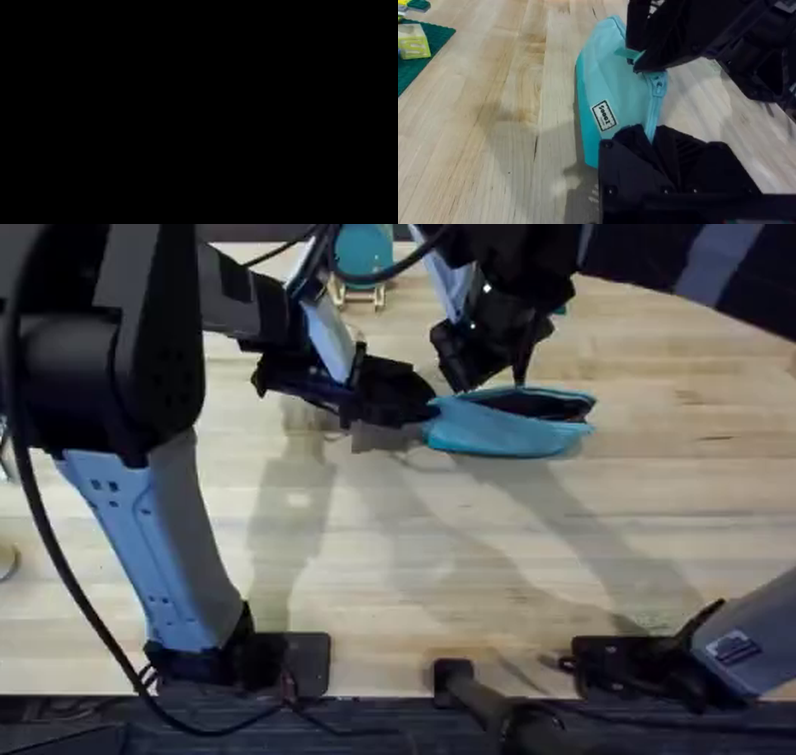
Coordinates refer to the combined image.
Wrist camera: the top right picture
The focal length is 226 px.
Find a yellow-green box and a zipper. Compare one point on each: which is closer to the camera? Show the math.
Yellow-green box: at (412, 41), depth ≈ 26.5 cm
Zipper: at (654, 102), depth ≈ 18.9 cm
Comparison: 18.9 < 26.5
Closer: zipper
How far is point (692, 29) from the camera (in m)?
0.144
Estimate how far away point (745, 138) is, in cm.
34.1
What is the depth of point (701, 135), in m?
0.320
